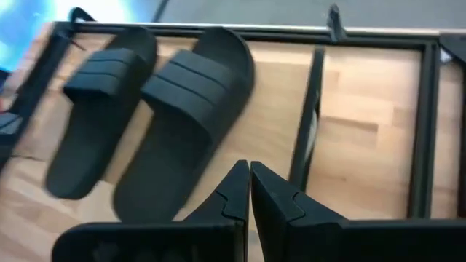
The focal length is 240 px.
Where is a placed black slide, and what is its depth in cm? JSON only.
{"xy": [196, 93], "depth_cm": 25.4}
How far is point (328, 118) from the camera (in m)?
0.399
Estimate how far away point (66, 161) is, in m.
0.310
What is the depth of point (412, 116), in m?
0.364
